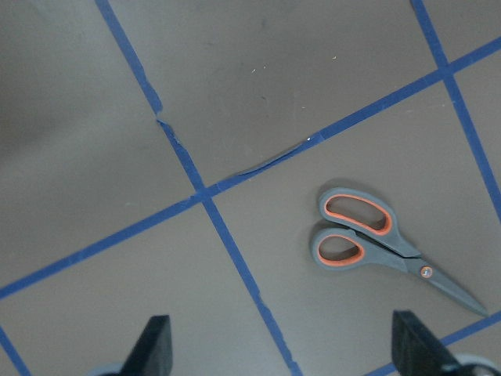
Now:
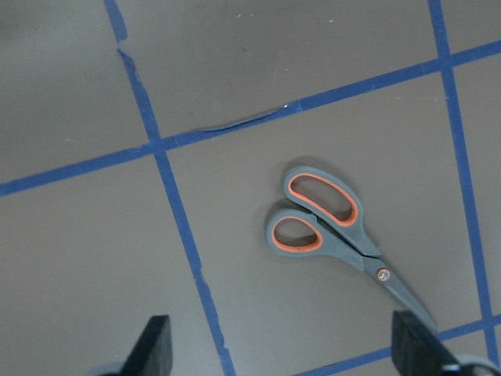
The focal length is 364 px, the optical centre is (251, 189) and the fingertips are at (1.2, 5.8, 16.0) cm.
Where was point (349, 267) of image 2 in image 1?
[394, 270]
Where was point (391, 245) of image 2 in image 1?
[428, 244]
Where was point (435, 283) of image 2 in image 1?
[477, 271]
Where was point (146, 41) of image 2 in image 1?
[179, 108]
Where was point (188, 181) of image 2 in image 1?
[235, 219]
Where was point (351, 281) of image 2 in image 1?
[399, 283]
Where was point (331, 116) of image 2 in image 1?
[351, 139]
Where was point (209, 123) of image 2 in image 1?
[244, 166]
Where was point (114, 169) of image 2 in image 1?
[170, 221]
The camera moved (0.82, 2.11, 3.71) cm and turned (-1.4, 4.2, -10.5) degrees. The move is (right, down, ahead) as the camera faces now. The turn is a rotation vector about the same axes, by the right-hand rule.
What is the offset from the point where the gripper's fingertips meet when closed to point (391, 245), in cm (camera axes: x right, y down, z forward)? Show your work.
Same point in image 1: (428, 244)
Lens distortion: small
Without the rotation = (428, 244) rotated by (1.4, -4.2, 10.5) degrees = (384, 261)
Shift in y = 261 − 245 = 16 px
Pixels from centre = 261 − 189 = 72 px
Depth = (focal length × move down − pixels from centre × move ahead) ÷ shift = (364 × 2.11 − 72 × 3.71) ÷ 16 = (768.04 − 267.12) ÷ 16 = 500.92 ÷ 16 = 31.3 cm
Right of the camera = (x − centre x) × depth ÷ focal length = (391 − 251) × 31.3 ÷ 364 = 12.0 cm
Down from the camera = (y − centre y) × depth ÷ focal length = (245 − 189) × 31.3 ÷ 364 = 4.8 cm
From the fingertips = (right, down, depth) − fingertips = (12.0, 4.8, 31.3) − (1.2, 5.8, 16.0) = (10.8, -1.0, 15.3) cm
Would closing now pinch that exact spot? no
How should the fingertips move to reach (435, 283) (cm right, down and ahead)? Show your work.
Same point in image 1: (477, 271)
Lens distortion: small
Without the rotation = (477, 271) rotated by (1.4, -4.2, 10.5) degrees = (424, 294)
Shift in x = 424 − 435 = -11 px
Pixels from centre = 424 − 251 = 173 px
Depth = (focal length × move right − pixels from centre × move ahead) ÷ shift = (364 × 0.82 − 173 × 3.71) ÷ (-11) = (298.48 − 641.83) ÷ (-11) = -343.35 ÷ (-11) = 31.2 cm
Right of the camera = (x − centre x) × depth ÷ focal length = (435 − 251) × 31.2 ÷ 364 = 15.8 cm
Down from the camera = (y − centre y) × depth ÷ focal length = (283 − 189) × 31.2 ÷ 364 = 8.1 cm
From the fingertips = (right, down, depth) − fingertips = (15.8, 8.1, 31.2) − (1.2, 5.8, 16.0) = (14.6, 2.3, 15.2) cm
Would closing now pinch that exact spot? no
